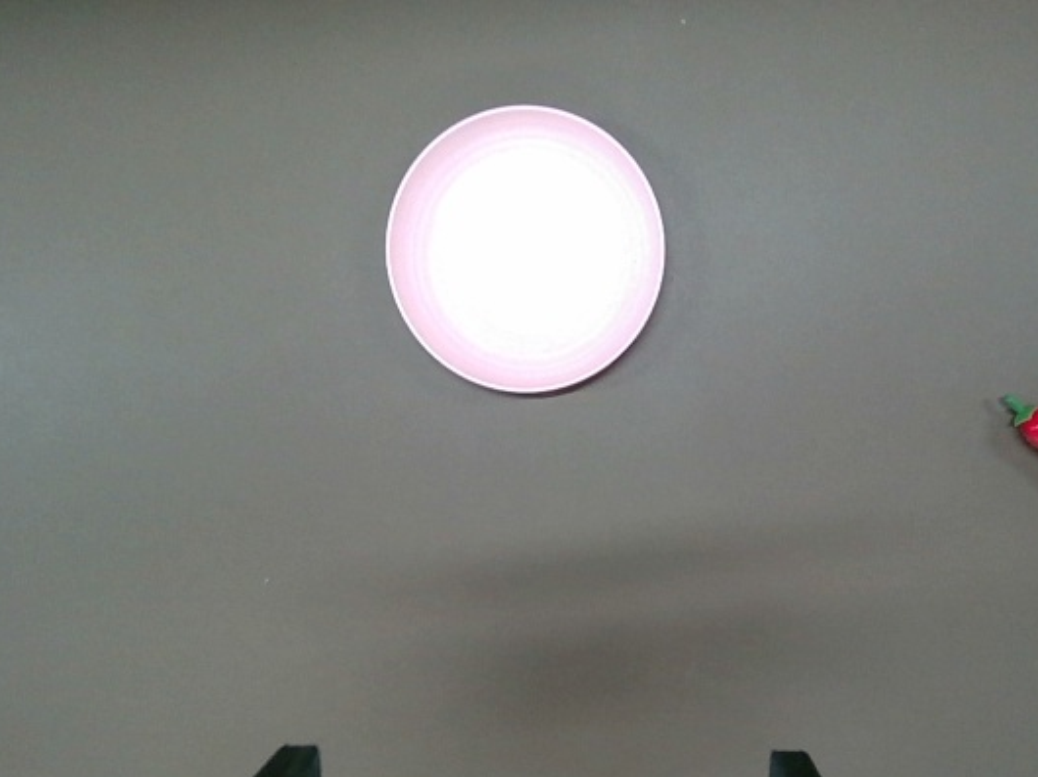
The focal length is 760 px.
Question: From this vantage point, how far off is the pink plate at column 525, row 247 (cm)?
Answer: about 54.6 cm

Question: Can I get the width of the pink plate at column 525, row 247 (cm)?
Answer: about 19.6 cm

